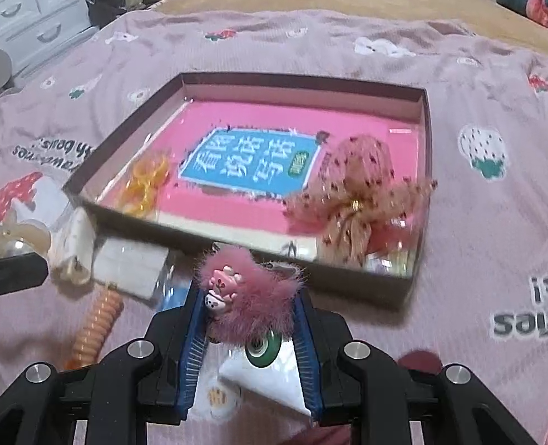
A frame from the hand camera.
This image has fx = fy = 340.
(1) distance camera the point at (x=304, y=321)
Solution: 9.6 cm
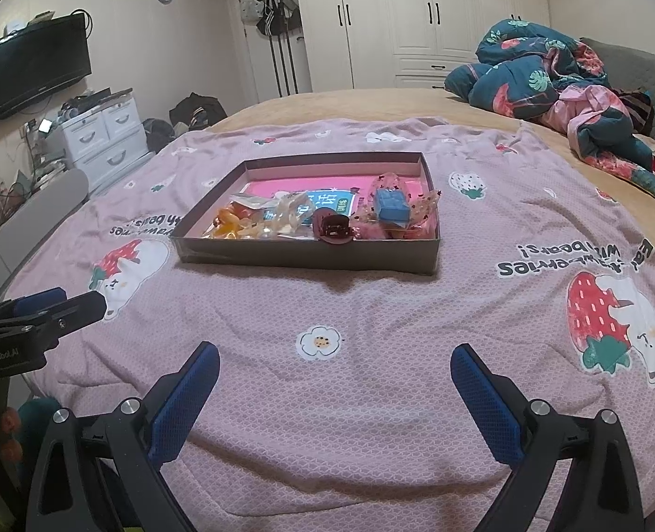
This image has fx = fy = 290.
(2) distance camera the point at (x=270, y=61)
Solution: 271.2 cm
